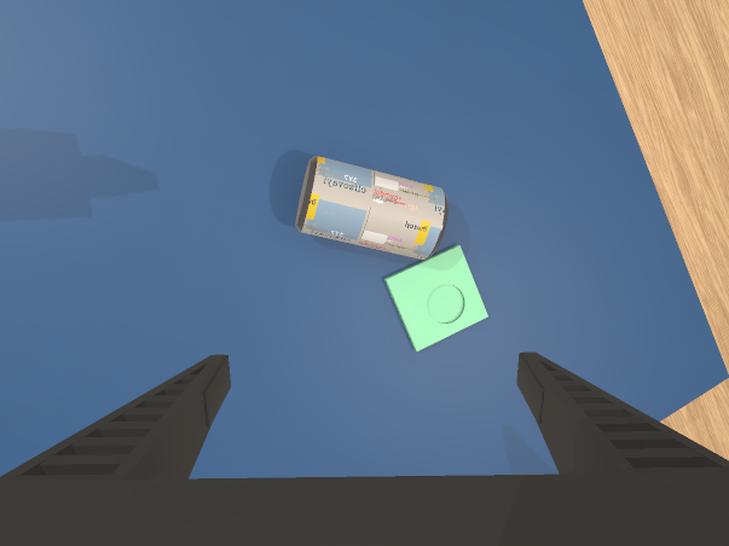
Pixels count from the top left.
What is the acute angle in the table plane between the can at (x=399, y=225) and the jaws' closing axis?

13 deg

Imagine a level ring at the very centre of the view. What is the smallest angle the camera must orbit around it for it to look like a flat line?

79 deg

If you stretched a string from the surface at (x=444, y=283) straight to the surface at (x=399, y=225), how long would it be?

4 inches

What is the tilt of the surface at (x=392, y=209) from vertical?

88 deg

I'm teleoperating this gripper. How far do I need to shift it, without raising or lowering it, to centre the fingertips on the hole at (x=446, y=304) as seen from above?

6 inches

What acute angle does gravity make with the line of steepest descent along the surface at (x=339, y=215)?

65 deg

